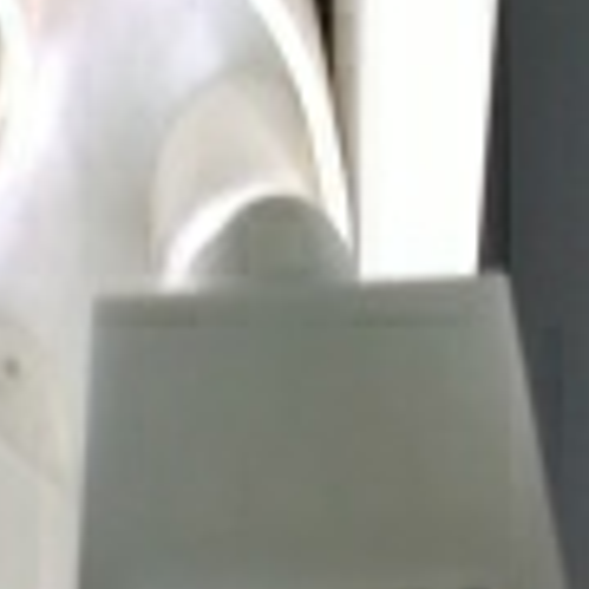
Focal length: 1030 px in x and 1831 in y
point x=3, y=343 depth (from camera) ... 0.188 meters
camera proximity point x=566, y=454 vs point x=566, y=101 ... point x=566, y=101
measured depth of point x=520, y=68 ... 0.199 meters
